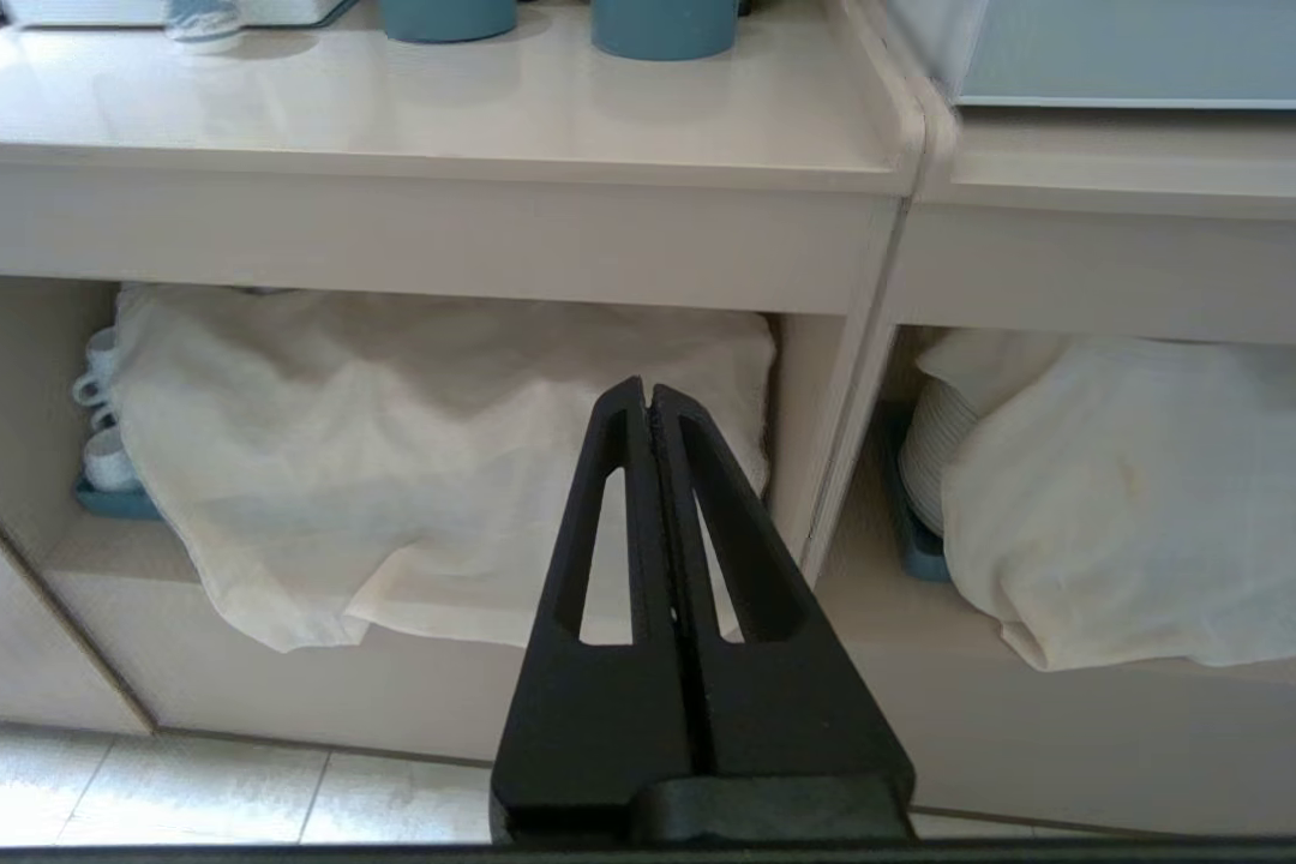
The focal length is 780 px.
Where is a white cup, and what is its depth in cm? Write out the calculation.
Position in the image: (107, 463)
Opposite edges: (95, 435), (118, 491)
Size in pixels = √((118 − 95)² + (491 − 435)²) = 61 px
Real size ≈ 7.0 cm
Depth = focal length × real size ÷ size in pixels = 780 × 7.0 ÷ 61 = 89.5 cm
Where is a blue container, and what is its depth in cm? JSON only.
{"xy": [667, 37], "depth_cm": 60.0}
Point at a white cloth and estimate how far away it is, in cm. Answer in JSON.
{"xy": [353, 424], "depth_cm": 79.6}
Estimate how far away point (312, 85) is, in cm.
57.9
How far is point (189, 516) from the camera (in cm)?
83.3
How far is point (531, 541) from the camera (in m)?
0.799
